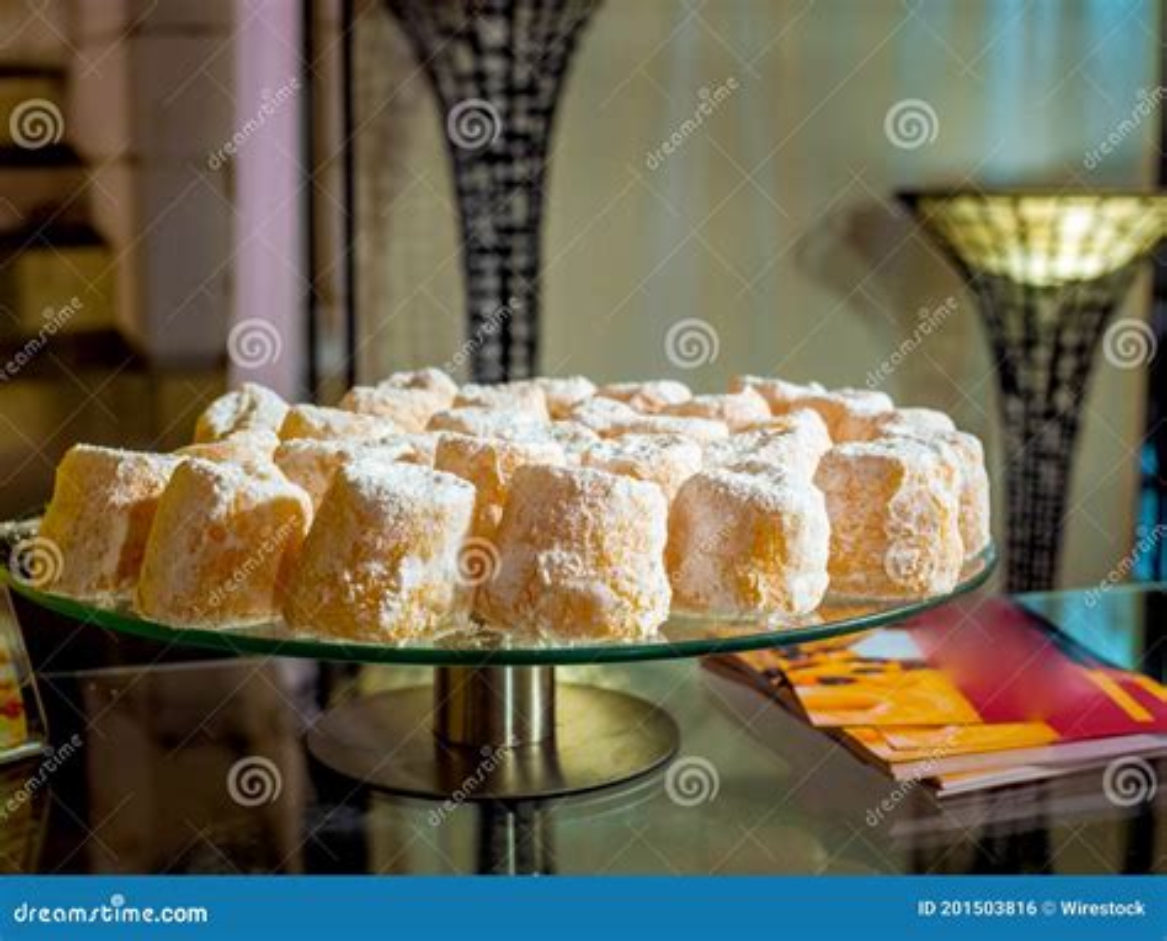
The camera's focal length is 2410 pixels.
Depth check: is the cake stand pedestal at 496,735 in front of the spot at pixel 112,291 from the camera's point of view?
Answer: yes
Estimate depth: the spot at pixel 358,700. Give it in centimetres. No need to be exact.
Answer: The range from the camera to the spot at pixel 358,700 is 84 cm.
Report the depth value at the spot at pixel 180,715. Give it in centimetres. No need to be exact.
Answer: Measured from the camera, the spot at pixel 180,715 is 83 cm away.
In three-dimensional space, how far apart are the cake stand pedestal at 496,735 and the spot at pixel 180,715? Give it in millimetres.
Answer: The spot at pixel 180,715 lies at a distance from the cake stand pedestal at 496,735 of about 123 mm.
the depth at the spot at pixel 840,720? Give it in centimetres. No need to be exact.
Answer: From where the picture was taken, the spot at pixel 840,720 is about 79 cm away.
